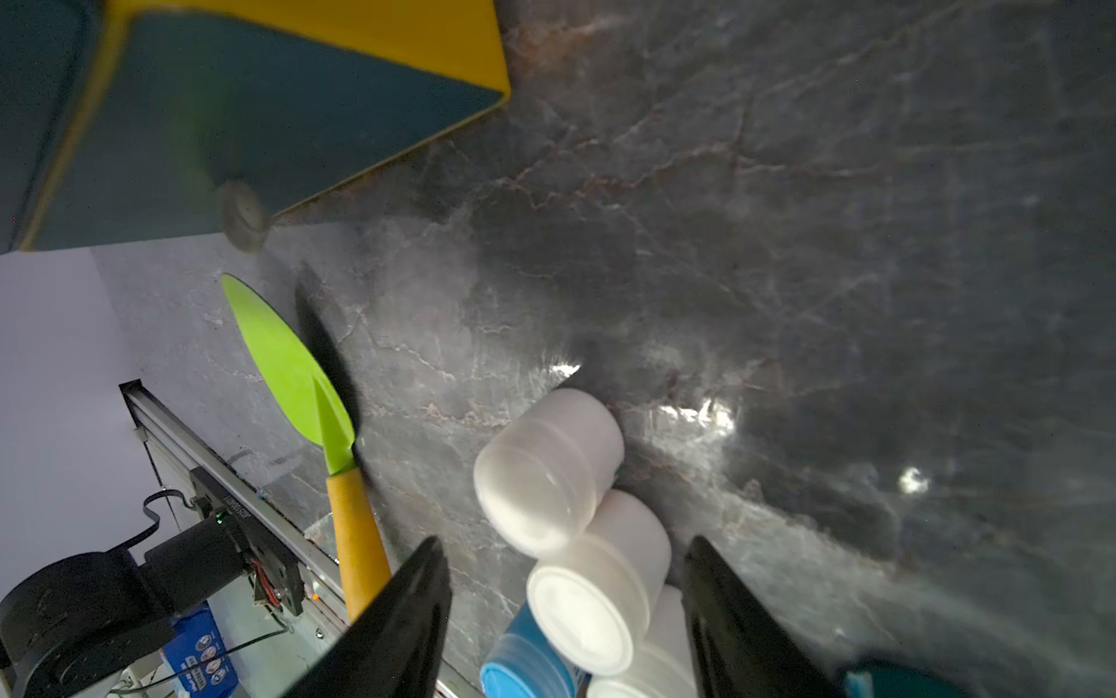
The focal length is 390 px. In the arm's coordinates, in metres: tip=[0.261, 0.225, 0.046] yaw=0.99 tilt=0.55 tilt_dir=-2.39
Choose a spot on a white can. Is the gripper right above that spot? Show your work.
White can: at (660, 672)
Spot straight below the gripper: (576, 543)
Offset right in the picture ~ 0.024 m
Offset up in the picture ~ -0.035 m
Picture right, in the arm's axes = (cos(yaw), sin(yaw)) = (cos(0.99), sin(0.99)) = (0.549, 0.836)
Picture up, in the arm's axes = (-sin(yaw), cos(yaw)) = (-0.836, 0.549)
Move = offset right * picture right + offset up * picture up = 0.024 * (0.549, 0.836) + (-0.035) * (-0.836, 0.549) = (0.042, 0.001) m
Target = tip + move = (0.261, 0.225) + (0.042, 0.001) = (0.303, 0.226) m
Distance to move = sqrt(0.042**2 + 0.001**2) = 0.042 m
Lined up (within 0.02 m)? 0.042 >= 0.02, so no
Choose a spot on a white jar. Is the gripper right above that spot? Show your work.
White jar: at (594, 587)
Spot straight below the gripper: (576, 543)
Offset right in the picture ~ 0.007 m
Offset up in the picture ~ -0.009 m
Picture right, in the arm's axes = (cos(yaw), sin(yaw)) = (cos(0.99), sin(0.99)) = (0.549, 0.836)
Picture up, in the arm's axes = (-sin(yaw), cos(yaw)) = (-0.836, 0.549)
Move = offset right * picture right + offset up * picture up = 0.007 * (0.549, 0.836) + (-0.009) * (-0.836, 0.549) = (0.011, 0.001) m
Target = tip + move = (0.261, 0.225) + (0.011, 0.001) = (0.272, 0.226) m
Distance to move = sqrt(0.011**2 + 0.001**2) = 0.011 m
Lined up (within 0.02 m)? 0.011 < 0.02, so yes
